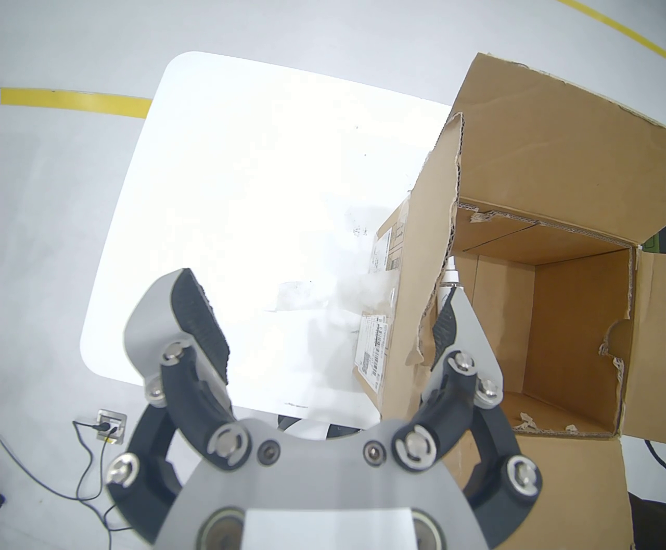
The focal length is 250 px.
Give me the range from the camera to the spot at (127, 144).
roughly 40.1 inches
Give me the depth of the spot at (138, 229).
roughly 15.7 inches
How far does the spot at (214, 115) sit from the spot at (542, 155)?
roughly 18.8 inches
